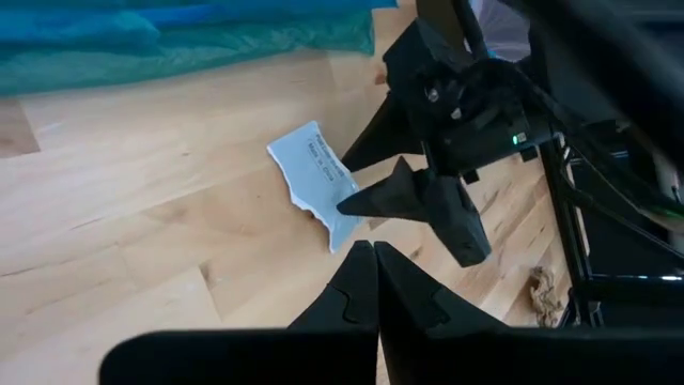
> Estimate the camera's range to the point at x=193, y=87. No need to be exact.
230 mm
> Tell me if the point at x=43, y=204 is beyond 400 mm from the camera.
no
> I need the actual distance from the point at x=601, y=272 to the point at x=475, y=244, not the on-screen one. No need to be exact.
741 mm
